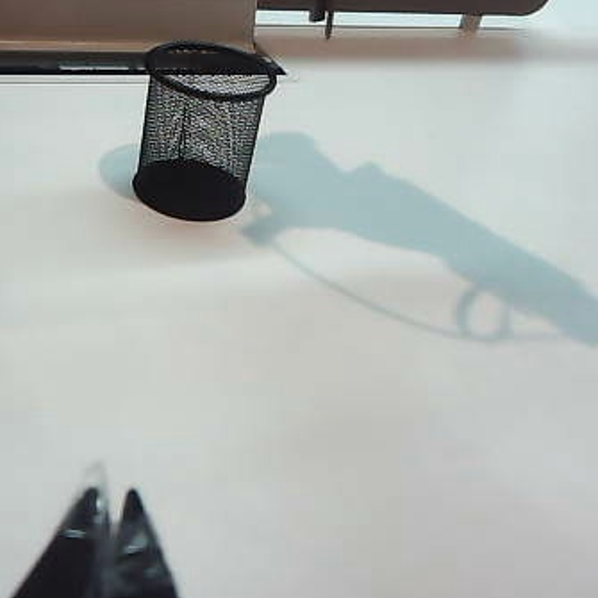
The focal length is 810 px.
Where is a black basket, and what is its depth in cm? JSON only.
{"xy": [209, 90], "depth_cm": 53.3}
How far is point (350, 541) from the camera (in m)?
0.357
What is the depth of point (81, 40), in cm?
81.7
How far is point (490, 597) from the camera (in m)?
0.343
